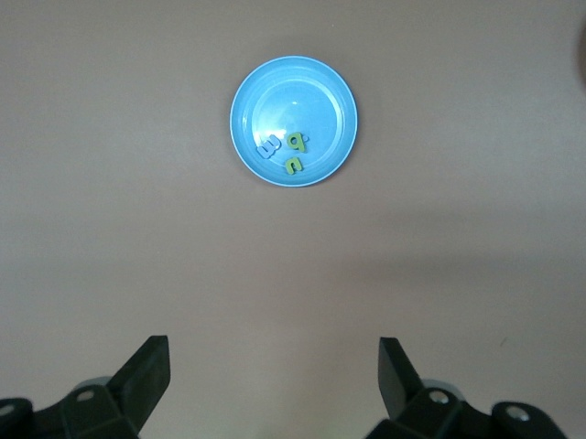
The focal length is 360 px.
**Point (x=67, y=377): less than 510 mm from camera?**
no

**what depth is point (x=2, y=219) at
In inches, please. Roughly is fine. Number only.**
25

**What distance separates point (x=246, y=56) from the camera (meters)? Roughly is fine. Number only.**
0.56

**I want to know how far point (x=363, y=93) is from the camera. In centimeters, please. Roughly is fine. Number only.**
56

